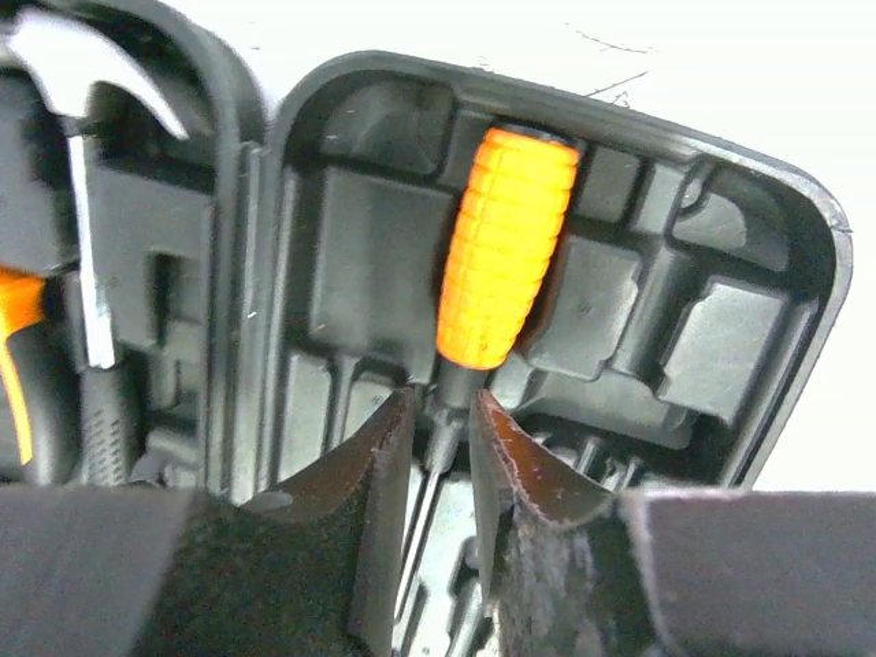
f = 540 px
(1) What is the remaining forward travel for the fingers to reach the hammer at x=69, y=58 (centimetres)? Leave out the unit.
Solution: 6.3
(2) fingertips—the orange screwdriver at x=515, y=201 distance (centimetres)? Leave out the unit.
Solution: 5.7
(3) Please estimate how far the black case at x=268, y=259 lies ahead of the gripper tips along its pointing axis. Use centimetres. Leave out the unit.
Solution: 2.7
(4) How far to the side of the end effector does the black case at x=268, y=259 lie (centimetres)? Leave out the unit. Positive means right.
Solution: -4.6
